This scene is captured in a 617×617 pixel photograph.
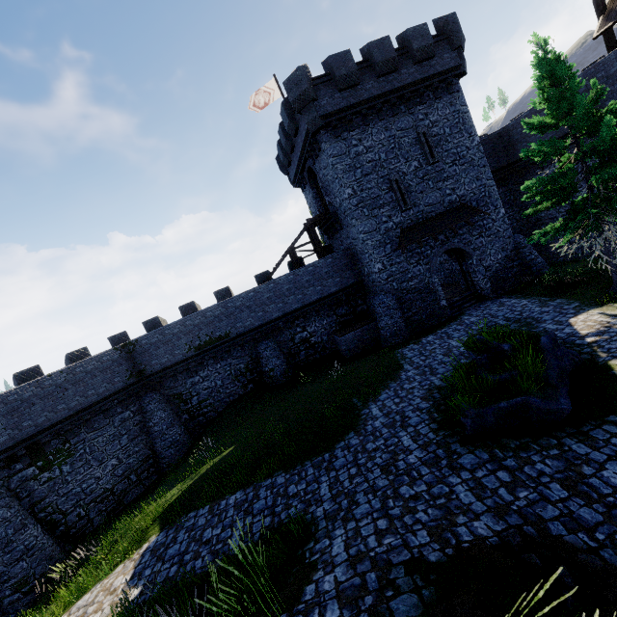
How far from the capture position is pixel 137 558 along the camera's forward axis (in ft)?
31.4

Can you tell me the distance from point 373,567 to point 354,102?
69.0 feet

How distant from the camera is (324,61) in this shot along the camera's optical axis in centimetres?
1805

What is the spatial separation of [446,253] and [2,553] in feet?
95.1

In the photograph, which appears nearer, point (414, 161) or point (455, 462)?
point (455, 462)

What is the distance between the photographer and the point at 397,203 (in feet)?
63.7

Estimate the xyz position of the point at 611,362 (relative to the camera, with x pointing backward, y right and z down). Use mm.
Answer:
(-9086, 8930, 1604)

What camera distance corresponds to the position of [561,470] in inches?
247

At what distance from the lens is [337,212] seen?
21453 mm

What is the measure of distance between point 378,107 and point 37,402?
83.3 feet

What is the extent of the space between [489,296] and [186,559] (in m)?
20.9

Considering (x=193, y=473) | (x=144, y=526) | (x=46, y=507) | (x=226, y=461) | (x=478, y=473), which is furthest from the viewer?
(x=46, y=507)

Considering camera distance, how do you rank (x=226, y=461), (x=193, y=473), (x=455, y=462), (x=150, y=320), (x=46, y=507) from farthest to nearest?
(x=150, y=320)
(x=46, y=507)
(x=193, y=473)
(x=226, y=461)
(x=455, y=462)

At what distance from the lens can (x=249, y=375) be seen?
72.5 feet

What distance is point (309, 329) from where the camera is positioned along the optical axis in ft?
74.2

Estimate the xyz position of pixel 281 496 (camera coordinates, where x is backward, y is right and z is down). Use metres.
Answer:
(-9.42, -0.84, 5.76)

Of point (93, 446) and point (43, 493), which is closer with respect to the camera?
point (43, 493)

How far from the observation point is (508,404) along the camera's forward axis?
7.95 meters

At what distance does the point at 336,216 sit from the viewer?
850 inches

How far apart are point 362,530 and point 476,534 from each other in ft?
6.84

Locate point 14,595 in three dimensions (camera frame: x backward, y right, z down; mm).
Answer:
(-13555, -12898, 12602)

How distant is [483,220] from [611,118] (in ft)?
32.6

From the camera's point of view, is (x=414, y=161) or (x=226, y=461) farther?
(x=414, y=161)
